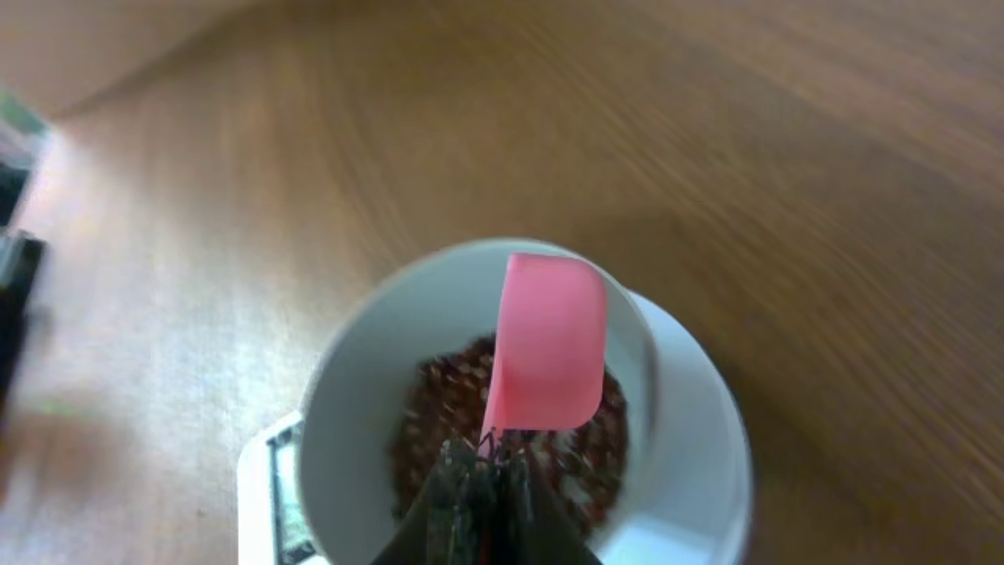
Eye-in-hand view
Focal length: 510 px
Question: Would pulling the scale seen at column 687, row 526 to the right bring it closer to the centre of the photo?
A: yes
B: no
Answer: B

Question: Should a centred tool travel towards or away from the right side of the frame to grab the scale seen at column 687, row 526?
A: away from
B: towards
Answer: B

